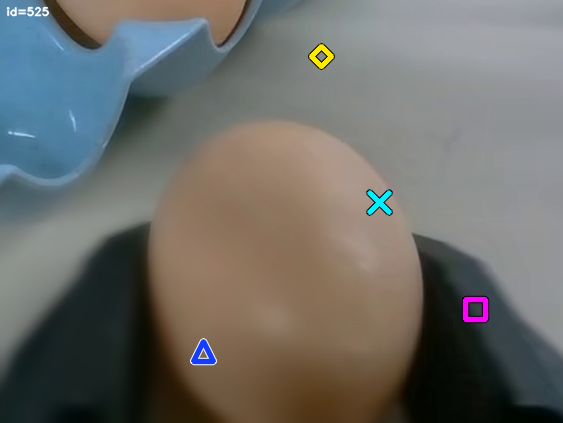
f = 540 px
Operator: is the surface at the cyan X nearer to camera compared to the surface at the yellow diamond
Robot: yes
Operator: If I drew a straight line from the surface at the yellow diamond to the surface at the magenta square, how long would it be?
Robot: approximately 10 cm
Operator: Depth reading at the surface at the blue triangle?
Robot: approximately 7 cm
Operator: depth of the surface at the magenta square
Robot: approximately 7 cm
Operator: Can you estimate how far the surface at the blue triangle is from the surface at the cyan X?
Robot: approximately 3 cm
